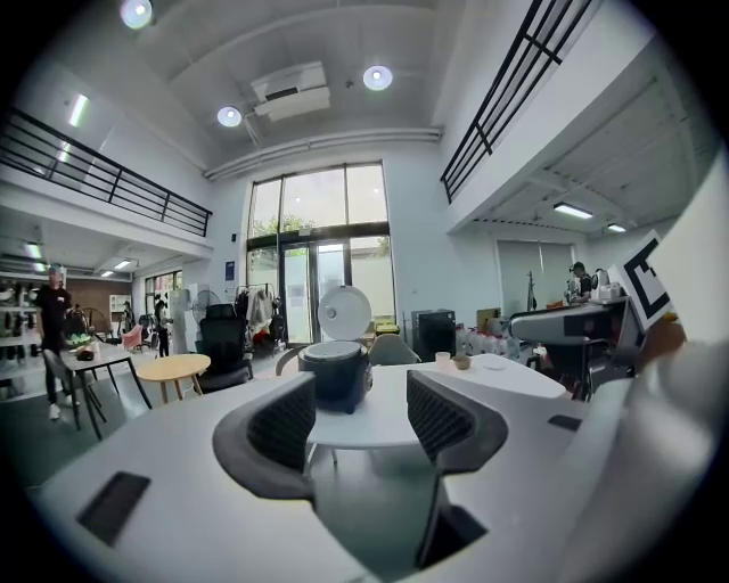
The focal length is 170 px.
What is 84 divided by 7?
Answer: It's 12
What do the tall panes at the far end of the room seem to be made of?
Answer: Clear glass
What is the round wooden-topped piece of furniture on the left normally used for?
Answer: It is a table, normally used for putting things on or sitting around.
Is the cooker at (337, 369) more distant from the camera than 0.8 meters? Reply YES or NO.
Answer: NO
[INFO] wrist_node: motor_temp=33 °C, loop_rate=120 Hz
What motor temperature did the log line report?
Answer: The log line reported a motor temperature of 33 °C.
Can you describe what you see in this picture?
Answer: A fisheye view from behind a gripper shows an open-lidded cooker on a white table in a tall, bright room with big windows, upper railings, chairs and a few people.
